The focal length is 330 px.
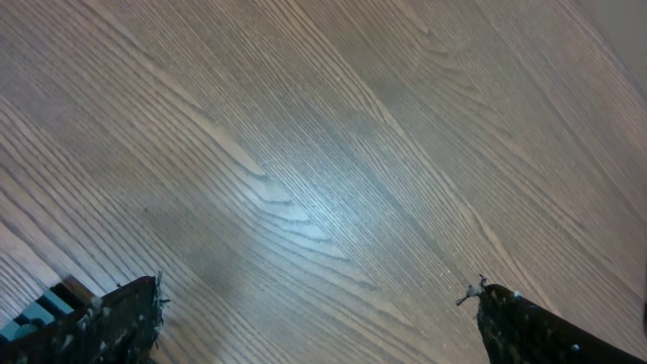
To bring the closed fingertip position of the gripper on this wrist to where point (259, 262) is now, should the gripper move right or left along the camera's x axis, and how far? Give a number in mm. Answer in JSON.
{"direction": "left", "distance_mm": 68}

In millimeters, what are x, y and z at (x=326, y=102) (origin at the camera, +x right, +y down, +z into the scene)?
(1, -92, 380)

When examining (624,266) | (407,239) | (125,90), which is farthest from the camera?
(624,266)

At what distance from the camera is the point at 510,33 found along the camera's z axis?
1.524ft

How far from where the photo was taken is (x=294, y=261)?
35.8 centimetres

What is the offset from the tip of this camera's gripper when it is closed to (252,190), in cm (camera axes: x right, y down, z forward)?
(-7.6, -2.5, 25.5)

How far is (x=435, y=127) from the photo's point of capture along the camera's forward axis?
419 mm

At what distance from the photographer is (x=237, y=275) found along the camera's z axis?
340 mm

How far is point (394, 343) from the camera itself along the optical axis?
1.262 ft

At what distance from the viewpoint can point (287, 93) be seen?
0.37 meters

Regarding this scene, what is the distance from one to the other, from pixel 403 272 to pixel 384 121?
0.18 meters

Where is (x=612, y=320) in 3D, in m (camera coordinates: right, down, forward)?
(0.428, 0.204, 0.484)

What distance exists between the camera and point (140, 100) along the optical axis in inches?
12.79

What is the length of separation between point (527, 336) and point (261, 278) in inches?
11.90

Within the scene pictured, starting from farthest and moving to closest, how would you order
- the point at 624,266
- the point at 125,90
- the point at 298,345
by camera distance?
1. the point at 624,266
2. the point at 298,345
3. the point at 125,90

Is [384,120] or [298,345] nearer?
[298,345]

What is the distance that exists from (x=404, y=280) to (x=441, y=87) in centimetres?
24.9

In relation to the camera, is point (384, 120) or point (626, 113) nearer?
point (384, 120)

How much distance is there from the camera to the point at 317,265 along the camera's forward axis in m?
0.36

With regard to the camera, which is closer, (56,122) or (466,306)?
(56,122)

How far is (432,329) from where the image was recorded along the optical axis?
400 mm

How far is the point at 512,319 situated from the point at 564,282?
0.50m

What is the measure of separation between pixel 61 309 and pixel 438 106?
449mm

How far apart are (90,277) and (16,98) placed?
0.18 m

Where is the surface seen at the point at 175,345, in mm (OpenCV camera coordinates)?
(-147, 160, 320)

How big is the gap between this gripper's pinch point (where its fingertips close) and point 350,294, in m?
0.29

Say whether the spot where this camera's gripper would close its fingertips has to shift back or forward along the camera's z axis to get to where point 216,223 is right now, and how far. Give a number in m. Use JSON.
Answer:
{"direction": "forward", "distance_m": 0.242}
